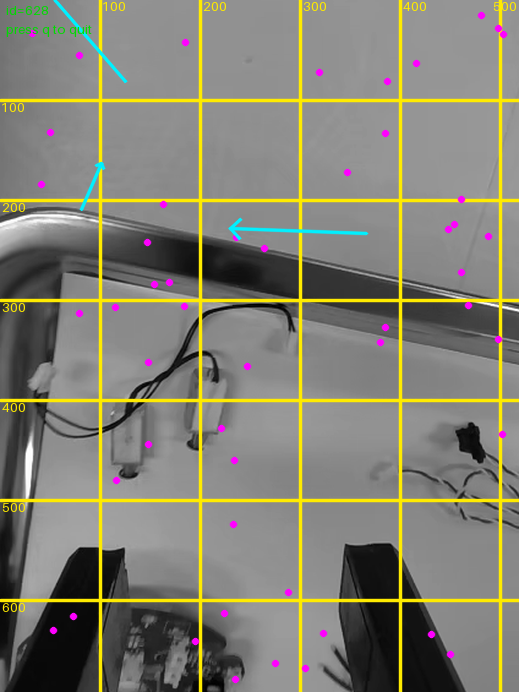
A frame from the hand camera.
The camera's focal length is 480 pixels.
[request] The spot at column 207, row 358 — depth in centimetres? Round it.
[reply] Close to 17 cm.
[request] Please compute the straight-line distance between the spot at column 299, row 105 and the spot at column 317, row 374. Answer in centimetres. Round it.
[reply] About 9 cm, straight-line.
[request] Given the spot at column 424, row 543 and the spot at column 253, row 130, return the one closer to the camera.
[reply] That would be the spot at column 253, row 130.
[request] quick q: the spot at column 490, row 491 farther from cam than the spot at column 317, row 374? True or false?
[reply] true
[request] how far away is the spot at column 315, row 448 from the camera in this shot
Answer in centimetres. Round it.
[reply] Maybe 19 cm.
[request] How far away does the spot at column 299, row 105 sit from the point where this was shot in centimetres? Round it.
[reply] Roughly 15 cm.
